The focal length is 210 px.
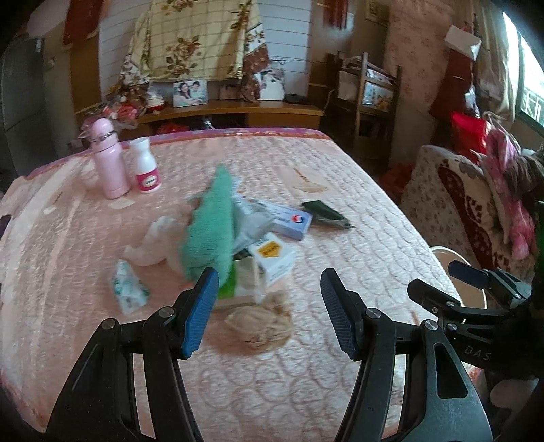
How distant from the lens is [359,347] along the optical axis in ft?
0.197

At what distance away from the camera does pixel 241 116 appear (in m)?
1.333

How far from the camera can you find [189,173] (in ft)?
1.430

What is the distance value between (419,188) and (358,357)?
107.2cm

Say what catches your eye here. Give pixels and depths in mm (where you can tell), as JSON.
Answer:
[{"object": "dark green packet", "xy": [325, 215], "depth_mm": 315}, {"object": "white bottle", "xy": [145, 167], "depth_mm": 337}, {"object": "pink bed", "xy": [340, 272]}, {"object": "crumpled brown paper ball", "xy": [262, 321], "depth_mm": 173}, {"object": "pink bottle", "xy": [109, 163], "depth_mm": 308}, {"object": "small printed wrapper", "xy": [128, 287], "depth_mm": 193}]

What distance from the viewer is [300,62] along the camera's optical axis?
131.5cm

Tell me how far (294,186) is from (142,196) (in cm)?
30.9

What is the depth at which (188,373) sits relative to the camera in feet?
0.509

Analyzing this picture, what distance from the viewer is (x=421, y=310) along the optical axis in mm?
212

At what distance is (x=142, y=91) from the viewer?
1060 mm

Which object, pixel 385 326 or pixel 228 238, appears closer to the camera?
pixel 385 326

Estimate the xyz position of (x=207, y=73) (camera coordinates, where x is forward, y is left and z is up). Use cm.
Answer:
(118.3, 44.3, 107.3)

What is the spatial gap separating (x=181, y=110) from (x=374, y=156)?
141.9 centimetres

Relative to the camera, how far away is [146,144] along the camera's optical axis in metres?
0.323

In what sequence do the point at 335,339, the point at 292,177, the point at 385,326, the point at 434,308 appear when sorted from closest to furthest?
1. the point at 385,326
2. the point at 434,308
3. the point at 335,339
4. the point at 292,177

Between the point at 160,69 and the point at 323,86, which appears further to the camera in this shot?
the point at 323,86

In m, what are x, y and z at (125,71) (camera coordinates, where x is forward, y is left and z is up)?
(0.888, 0.983, 1.037)

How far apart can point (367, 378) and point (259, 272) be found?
176 millimetres
